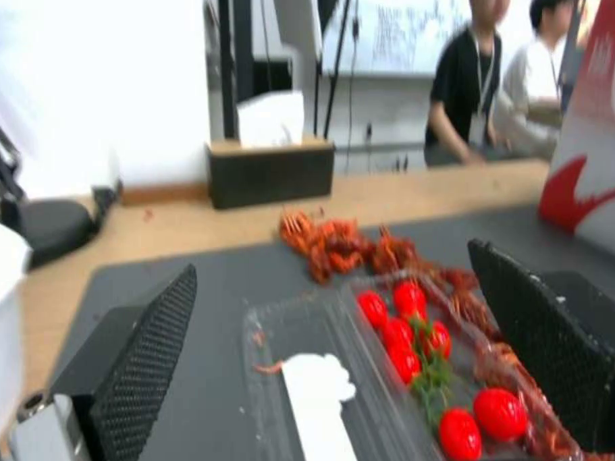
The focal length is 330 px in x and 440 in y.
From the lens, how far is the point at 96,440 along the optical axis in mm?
68

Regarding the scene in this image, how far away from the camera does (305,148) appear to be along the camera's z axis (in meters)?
0.600

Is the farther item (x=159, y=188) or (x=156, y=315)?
(x=159, y=188)

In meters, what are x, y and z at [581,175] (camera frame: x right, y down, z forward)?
(0.437, -0.065, 0.531)

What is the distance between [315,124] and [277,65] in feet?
1.462

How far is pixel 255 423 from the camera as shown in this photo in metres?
0.252

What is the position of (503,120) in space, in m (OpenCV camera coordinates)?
(1.069, -0.450, 1.812)

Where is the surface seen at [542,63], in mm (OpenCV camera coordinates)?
(1300, -693, 1844)

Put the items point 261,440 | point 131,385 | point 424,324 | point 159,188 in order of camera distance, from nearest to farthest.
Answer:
point 131,385, point 261,440, point 424,324, point 159,188

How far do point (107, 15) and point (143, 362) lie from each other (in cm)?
61.1

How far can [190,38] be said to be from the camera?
546 mm

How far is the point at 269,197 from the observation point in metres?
0.602

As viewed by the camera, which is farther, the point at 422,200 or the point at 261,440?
the point at 422,200

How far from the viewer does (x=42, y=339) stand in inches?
12.78

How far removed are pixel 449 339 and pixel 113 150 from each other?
0.576 meters

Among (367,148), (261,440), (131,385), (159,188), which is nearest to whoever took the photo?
(131,385)

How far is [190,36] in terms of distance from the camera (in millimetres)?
546

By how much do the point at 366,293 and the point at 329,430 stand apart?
5.10 inches

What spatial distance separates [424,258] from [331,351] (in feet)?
0.735

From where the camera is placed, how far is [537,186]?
735 millimetres

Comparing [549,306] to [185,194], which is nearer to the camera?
[549,306]

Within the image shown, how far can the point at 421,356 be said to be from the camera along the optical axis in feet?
0.972

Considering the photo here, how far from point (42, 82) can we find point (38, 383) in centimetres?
43.5
